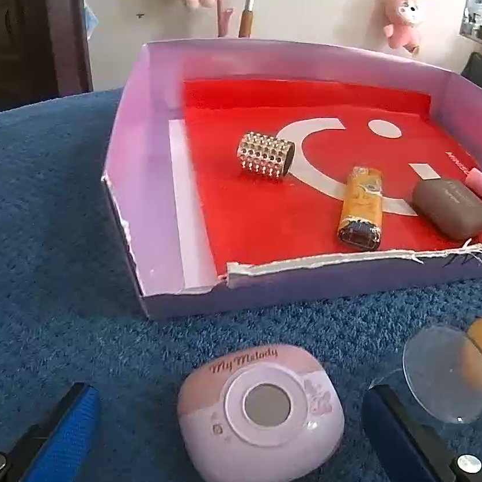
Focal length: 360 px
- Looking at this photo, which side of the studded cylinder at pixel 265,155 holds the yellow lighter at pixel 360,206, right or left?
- Right.
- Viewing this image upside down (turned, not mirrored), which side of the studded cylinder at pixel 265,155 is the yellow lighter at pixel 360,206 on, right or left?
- Left.
